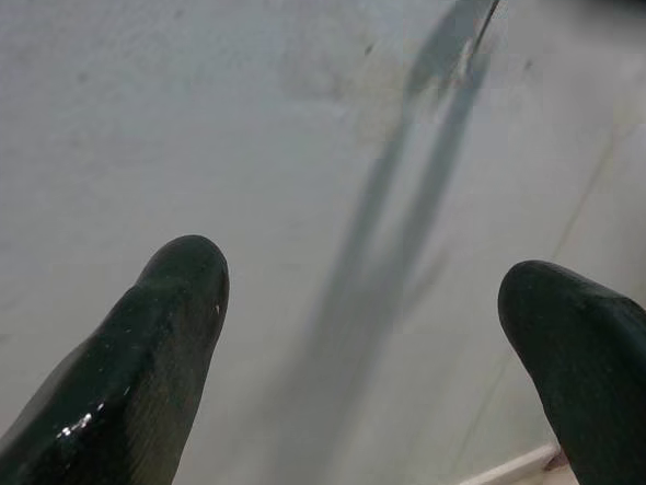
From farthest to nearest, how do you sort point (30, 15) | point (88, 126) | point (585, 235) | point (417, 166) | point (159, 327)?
point (585, 235)
point (417, 166)
point (88, 126)
point (30, 15)
point (159, 327)

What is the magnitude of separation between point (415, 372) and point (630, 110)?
31.6 cm

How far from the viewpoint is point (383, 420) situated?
519mm

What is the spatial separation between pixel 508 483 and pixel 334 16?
0.944m

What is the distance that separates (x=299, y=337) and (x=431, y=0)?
260 millimetres

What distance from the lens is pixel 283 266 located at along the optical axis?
0.316 metres

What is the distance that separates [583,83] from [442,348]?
0.280 metres

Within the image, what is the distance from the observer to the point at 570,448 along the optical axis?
77mm

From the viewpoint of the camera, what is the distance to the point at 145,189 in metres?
0.243

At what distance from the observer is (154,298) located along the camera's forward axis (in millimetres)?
73

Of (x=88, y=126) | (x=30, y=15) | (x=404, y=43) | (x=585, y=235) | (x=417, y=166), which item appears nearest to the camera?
(x=30, y=15)

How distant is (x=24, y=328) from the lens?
0.267 meters

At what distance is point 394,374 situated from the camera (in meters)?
0.463

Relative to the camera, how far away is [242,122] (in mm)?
241

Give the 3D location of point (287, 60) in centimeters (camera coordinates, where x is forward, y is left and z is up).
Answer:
(23.1, 1.8, 9.4)

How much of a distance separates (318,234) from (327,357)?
0.462 feet

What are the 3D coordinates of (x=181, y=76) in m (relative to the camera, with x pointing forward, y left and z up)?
(0.216, 0.068, 0.080)

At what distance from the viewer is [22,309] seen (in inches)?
10.18

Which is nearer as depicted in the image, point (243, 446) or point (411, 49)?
point (411, 49)

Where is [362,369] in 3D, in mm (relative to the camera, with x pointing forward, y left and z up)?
(434, -39, -125)

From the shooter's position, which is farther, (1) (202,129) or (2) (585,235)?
(2) (585,235)

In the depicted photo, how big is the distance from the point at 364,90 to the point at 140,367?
22.9 centimetres

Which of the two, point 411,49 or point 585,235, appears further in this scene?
point 585,235
